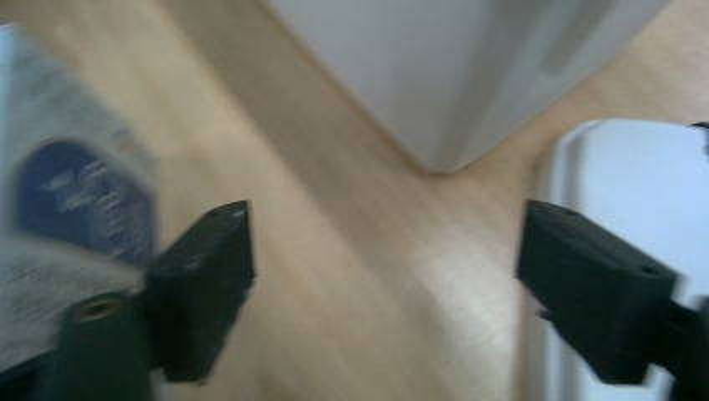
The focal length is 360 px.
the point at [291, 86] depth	8 inches
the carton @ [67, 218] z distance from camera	5 inches
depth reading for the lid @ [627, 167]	6 inches
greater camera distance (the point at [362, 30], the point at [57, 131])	the point at [362, 30]
